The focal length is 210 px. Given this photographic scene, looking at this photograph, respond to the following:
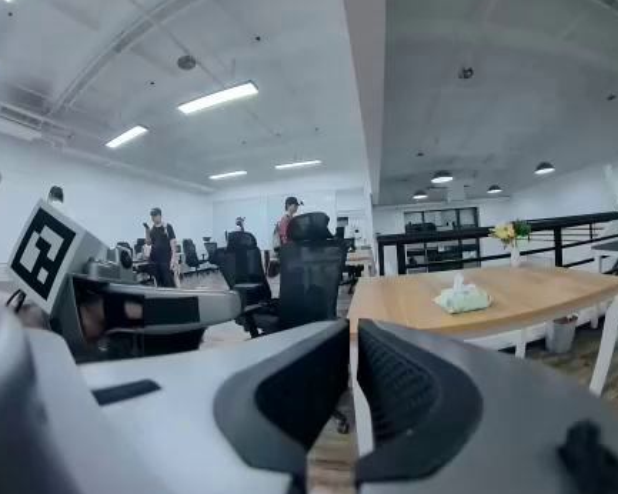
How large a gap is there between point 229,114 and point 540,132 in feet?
24.830

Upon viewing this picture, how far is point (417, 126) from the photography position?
13.064ft

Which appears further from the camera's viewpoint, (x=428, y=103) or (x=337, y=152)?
(x=337, y=152)

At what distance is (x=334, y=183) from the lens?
5599 millimetres

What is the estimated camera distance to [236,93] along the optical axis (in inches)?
90.83

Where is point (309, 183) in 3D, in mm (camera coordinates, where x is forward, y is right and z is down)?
(5753, -31, -1723)

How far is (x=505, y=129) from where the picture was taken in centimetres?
335.1

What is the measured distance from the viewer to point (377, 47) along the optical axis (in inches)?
37.24

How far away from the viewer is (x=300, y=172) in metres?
5.879

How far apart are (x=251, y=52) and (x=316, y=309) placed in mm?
3506

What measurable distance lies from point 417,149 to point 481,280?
5090 millimetres

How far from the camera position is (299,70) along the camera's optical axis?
2890 mm

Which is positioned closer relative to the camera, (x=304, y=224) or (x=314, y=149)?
(x=304, y=224)

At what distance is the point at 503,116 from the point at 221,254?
18.959ft

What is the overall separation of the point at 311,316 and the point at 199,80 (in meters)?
4.057

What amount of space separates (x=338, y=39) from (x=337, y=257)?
3.082 metres

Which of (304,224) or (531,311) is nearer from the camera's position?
(531,311)

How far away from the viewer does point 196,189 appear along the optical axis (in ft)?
20.468

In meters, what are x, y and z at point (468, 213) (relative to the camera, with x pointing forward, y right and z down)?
(4.603, 4.134, -0.786)

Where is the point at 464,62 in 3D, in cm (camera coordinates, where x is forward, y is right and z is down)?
(196.1, 222.1, -274.7)

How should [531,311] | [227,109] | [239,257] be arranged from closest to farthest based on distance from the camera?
[531,311] < [239,257] < [227,109]

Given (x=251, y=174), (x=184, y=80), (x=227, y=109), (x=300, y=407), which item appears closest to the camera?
(x=300, y=407)

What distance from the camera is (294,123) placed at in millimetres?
4620
